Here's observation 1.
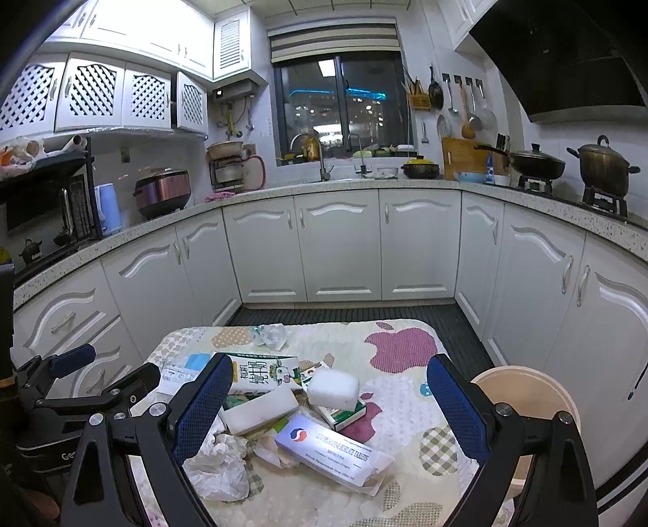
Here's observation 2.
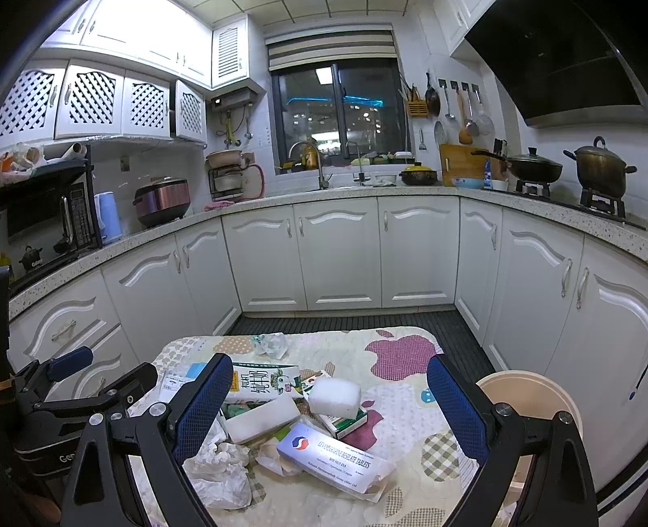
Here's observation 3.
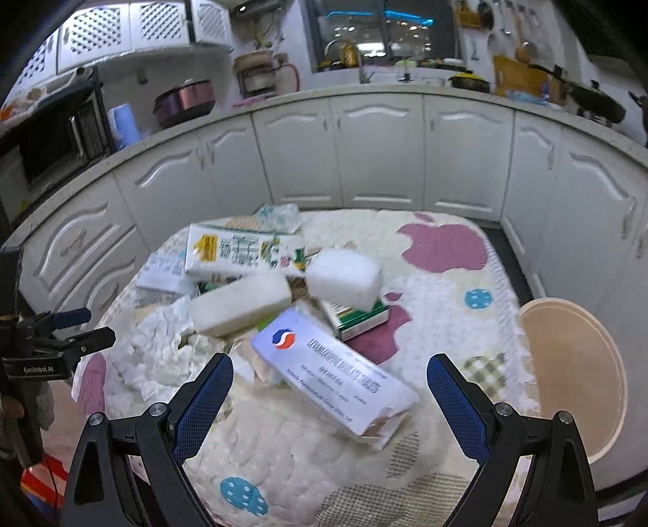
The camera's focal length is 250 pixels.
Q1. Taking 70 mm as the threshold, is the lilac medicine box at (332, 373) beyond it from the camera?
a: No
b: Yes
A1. b

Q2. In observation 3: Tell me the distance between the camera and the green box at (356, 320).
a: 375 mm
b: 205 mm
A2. b

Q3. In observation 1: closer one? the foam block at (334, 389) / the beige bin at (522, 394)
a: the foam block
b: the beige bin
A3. a

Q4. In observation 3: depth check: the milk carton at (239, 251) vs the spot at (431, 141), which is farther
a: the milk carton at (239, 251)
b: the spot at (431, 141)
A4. b

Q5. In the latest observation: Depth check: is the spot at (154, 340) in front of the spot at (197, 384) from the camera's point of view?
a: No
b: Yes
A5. a

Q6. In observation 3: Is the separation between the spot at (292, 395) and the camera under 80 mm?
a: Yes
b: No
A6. b

